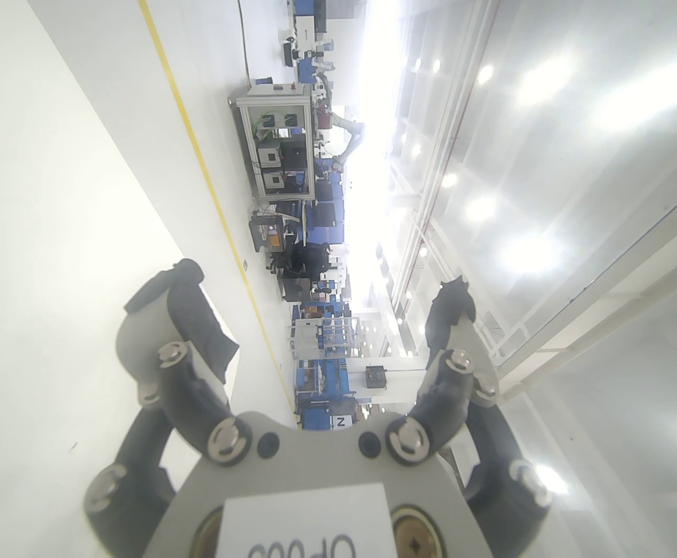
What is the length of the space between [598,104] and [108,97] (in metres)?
4.763

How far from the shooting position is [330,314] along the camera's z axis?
684.0 cm

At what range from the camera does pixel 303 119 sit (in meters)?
2.920

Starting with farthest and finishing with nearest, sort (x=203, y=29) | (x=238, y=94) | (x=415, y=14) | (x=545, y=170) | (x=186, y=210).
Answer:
(x=415, y=14), (x=545, y=170), (x=238, y=94), (x=203, y=29), (x=186, y=210)

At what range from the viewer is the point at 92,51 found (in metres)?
1.137

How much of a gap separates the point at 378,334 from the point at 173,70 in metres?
7.056

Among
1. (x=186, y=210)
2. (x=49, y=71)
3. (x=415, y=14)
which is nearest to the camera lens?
(x=49, y=71)

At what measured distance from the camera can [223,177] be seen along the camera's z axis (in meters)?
2.465

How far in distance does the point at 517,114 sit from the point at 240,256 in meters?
4.693

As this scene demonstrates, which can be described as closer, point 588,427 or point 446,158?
point 588,427

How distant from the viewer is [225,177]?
8.165 ft

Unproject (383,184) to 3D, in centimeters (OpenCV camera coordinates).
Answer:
(136.2, -216.8, 553.0)

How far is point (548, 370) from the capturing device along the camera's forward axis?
454.7cm

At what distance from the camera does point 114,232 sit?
0.387 metres

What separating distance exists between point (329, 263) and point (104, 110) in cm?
411.6

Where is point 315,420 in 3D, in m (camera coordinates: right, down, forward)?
(-0.258, 3.644, 5.975)

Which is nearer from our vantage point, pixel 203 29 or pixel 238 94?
pixel 203 29

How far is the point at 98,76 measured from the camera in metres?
1.165

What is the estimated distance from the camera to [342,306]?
22.468 feet

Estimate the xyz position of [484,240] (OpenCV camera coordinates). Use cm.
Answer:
(322.4, -74.8, 478.4)

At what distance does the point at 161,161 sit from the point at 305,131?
6.517 feet

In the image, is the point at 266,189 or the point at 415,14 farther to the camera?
the point at 415,14

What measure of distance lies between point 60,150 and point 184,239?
163.7 centimetres
